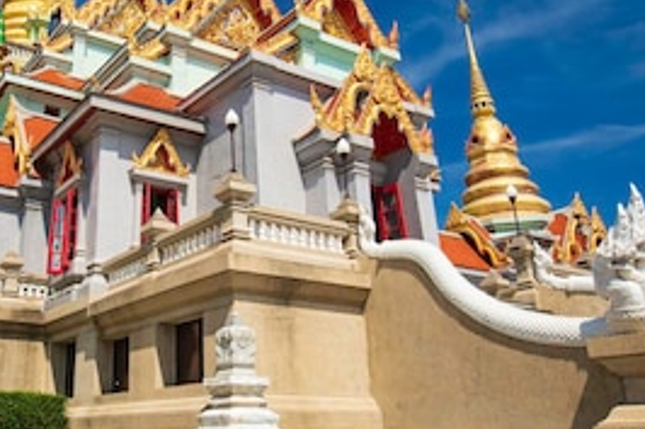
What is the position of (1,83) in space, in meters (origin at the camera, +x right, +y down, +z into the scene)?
(-11.05, -4.49, 24.10)

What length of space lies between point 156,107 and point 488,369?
1122cm

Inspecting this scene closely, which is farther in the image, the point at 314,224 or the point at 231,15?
the point at 231,15

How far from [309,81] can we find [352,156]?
2.44 metres

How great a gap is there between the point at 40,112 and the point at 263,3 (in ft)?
29.9

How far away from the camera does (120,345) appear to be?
1408cm

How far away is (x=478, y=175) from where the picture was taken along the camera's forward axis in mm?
46084

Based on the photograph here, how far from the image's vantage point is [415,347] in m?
11.6

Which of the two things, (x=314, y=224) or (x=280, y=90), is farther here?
(x=280, y=90)

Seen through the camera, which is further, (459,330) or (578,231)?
(578,231)

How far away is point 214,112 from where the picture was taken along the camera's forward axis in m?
19.5

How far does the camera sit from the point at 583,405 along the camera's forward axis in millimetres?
9443

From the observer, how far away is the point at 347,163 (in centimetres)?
1852

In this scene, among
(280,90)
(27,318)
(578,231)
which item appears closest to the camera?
(27,318)

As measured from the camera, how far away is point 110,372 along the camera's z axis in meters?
14.0

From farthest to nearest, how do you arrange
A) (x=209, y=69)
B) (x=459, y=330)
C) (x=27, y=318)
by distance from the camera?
(x=209, y=69)
(x=27, y=318)
(x=459, y=330)

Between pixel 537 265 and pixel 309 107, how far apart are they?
257 inches

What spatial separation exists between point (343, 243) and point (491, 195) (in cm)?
3281

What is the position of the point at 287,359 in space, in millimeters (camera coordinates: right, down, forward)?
(-580, 2143, 11546)

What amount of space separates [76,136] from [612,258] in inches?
509

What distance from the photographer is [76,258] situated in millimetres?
16259

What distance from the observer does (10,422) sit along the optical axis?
12750mm

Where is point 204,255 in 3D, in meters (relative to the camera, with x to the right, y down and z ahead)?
(-1.83, 0.63, 11.53)
